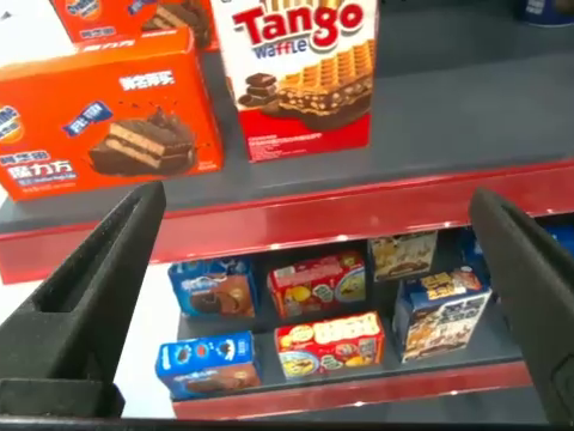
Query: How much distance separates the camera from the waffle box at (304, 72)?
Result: 9.6in
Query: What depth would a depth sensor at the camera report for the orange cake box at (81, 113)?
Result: 9.6in
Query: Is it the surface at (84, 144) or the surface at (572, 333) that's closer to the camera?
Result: The surface at (572, 333)
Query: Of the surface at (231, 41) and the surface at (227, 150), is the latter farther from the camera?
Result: Yes
